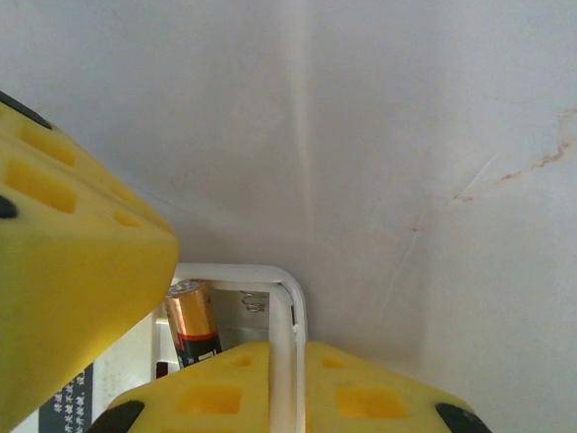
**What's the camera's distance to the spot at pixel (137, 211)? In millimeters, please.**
Its depth is about 73 mm.

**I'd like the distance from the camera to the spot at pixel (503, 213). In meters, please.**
The spot at pixel (503, 213) sits about 0.082 m away.

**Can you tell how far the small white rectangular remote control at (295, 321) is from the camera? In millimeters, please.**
Somewhere near 90 mm.

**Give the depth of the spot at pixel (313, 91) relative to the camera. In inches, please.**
That's 4.0 in.

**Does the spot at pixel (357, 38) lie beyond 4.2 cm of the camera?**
Yes.

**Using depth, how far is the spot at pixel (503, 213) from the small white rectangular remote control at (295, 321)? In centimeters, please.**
Looks like 5.1 cm.

